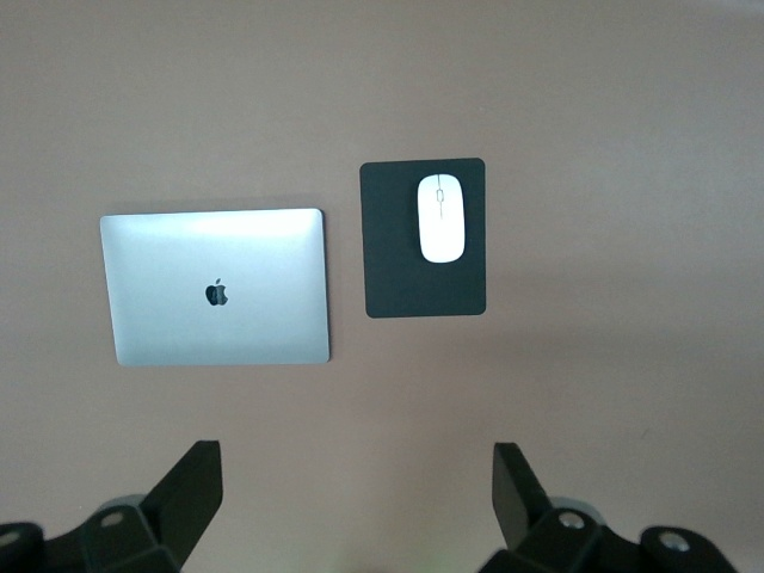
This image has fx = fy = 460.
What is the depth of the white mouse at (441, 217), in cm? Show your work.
Actual span ≈ 11.2 cm
Edge pixels: (439, 174), (443, 261)
Apparent span = √((443 - 439)² + (261 - 174)²) = 87 px
Distance from the camera = focal length × actual span / apparent span = 460 × 11.2 / 87 = 59.2 cm
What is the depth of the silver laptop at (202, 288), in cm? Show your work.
Actual span ≈ 30.2 cm
Edge pixels: (108, 292), (324, 285)
Apparent span = √((324 - 108)² + (292 - 285)²) = 216 px
Distance from the camera = focal length × actual span / apparent span = 460 × 30.2 / 216 = 64.3 cm
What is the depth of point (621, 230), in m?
0.61
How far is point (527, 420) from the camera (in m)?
0.66
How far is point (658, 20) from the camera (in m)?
0.57
